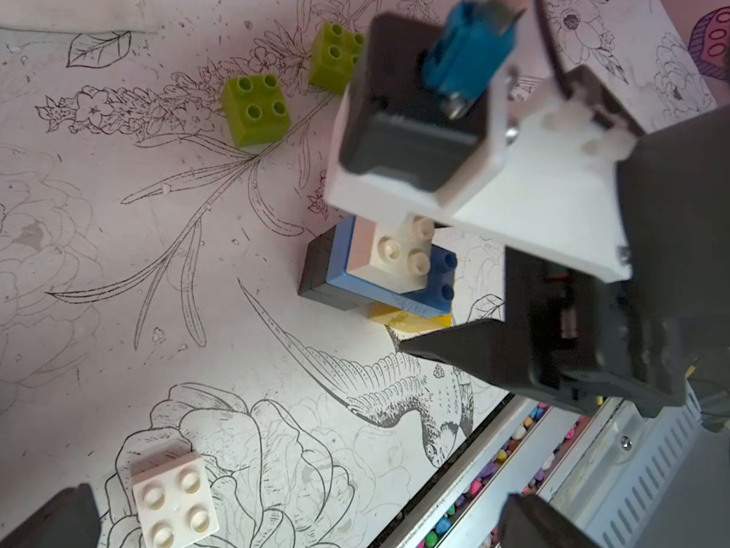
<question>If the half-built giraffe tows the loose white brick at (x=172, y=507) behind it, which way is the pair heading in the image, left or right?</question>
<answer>Right.</answer>
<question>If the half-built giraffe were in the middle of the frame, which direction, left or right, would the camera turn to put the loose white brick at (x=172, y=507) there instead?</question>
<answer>Left.</answer>
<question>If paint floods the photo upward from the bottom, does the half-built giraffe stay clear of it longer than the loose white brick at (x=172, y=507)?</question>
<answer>Yes.</answer>
